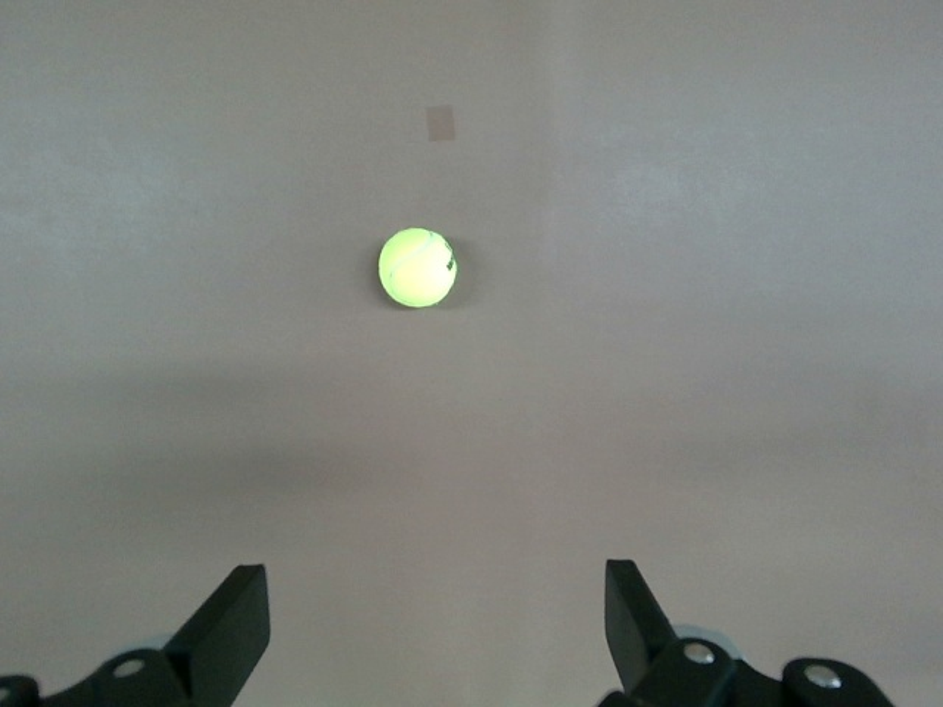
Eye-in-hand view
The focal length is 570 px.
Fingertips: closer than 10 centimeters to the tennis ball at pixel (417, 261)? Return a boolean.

False

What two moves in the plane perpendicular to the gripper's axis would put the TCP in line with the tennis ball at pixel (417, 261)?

3.9 centimeters to the left, 11.6 centimeters up

